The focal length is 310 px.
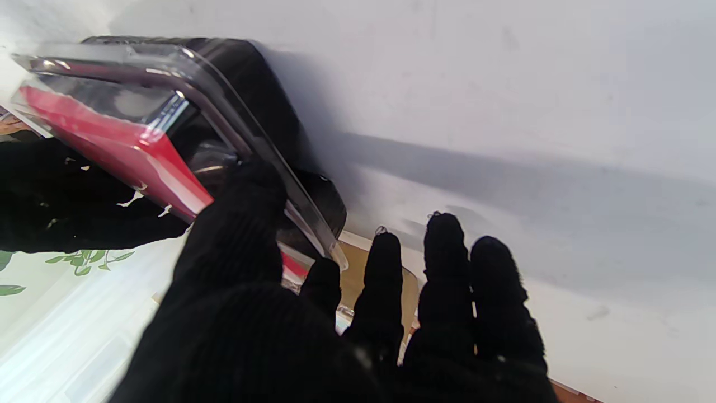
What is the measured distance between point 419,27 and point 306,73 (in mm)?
51

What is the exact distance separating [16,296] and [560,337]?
0.959 meters

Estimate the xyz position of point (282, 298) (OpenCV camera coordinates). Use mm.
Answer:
(-15, 20, 62)

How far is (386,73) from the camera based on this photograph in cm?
10.3

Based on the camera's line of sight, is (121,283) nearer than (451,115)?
No

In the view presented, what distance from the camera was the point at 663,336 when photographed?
0.158 m

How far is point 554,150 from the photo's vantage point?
0.098 meters

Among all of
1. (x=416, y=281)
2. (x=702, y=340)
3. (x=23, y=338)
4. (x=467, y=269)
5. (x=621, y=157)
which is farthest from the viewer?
(x=23, y=338)

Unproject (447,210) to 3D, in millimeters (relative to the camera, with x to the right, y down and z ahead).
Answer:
(45, 6, 153)

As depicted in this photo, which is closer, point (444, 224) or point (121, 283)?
point (444, 224)

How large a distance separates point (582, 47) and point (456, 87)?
0.108 ft

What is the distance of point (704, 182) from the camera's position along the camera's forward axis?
0.274ft

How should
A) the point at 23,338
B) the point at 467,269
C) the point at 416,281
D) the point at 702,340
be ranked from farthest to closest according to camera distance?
the point at 23,338 > the point at 416,281 > the point at 702,340 > the point at 467,269

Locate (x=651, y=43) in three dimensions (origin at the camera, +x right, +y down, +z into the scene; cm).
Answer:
(6.4, -3.4, 6.5)

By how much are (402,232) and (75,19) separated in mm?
226

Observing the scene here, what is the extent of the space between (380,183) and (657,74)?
0.367 ft

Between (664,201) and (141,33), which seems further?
(141,33)

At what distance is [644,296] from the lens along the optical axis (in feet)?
0.451

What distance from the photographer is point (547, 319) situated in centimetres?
20.6

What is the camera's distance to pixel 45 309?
59.8 centimetres

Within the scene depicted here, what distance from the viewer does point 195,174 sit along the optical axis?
0.114 m

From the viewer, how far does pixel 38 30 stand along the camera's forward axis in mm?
202

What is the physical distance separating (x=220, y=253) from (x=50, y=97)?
0.133 m
